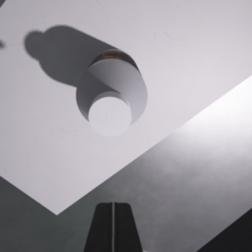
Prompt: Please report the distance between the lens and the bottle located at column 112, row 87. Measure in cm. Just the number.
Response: 15.4

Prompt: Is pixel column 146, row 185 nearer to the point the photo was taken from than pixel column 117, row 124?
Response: no

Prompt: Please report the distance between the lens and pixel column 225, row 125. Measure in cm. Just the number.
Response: 30.9

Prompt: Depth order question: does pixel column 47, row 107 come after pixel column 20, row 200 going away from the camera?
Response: no

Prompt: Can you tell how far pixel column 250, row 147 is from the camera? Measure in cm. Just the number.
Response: 32.8

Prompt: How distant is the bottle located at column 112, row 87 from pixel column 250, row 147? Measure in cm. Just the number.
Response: 27.5

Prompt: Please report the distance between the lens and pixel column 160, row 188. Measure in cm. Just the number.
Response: 35.8

